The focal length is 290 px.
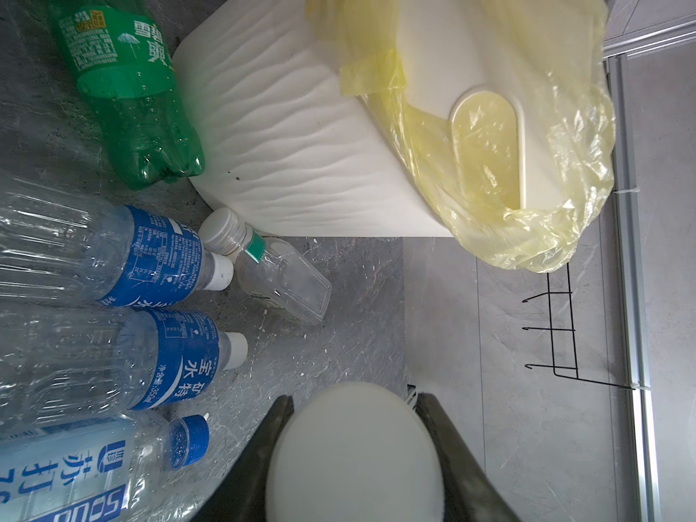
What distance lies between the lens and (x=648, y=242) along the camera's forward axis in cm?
56.9

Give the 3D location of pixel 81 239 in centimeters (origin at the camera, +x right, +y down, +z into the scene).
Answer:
(-14.7, -1.1, 16.6)

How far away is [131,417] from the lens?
199 millimetres

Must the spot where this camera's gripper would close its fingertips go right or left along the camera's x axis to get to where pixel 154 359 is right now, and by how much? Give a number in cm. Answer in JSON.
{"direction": "left", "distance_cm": 12.7}

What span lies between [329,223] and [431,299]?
2.032 feet

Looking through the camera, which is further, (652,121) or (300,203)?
(652,121)

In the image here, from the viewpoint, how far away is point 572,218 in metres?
0.136

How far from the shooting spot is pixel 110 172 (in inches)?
8.90

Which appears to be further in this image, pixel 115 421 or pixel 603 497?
pixel 603 497

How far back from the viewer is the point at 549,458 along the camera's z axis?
26.39 inches

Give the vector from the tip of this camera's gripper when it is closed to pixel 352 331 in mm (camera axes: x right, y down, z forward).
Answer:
(6, 71, 440)

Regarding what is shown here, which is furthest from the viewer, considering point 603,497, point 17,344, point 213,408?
point 603,497

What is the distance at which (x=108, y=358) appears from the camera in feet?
0.584

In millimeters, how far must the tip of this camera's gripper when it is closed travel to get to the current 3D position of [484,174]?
123

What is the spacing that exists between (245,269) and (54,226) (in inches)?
5.72

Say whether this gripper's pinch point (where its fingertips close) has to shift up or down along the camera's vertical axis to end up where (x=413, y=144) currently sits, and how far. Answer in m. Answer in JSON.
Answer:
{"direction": "up", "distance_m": 0.105}

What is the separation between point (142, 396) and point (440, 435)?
201 mm

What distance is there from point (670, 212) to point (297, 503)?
0.823m

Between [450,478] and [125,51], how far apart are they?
261mm

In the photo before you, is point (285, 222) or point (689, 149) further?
point (689, 149)

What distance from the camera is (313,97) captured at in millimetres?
173

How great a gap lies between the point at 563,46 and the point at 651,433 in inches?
31.01

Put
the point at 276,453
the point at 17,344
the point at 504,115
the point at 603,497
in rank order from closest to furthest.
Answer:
the point at 276,453 < the point at 504,115 < the point at 17,344 < the point at 603,497

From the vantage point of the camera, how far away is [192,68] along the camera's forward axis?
234 millimetres

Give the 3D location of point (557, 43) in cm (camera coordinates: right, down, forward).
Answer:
(8.2, -7.9, 10.7)

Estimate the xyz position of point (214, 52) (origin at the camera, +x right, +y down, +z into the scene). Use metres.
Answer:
(-0.100, -0.146, 0.216)

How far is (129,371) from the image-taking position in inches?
7.31
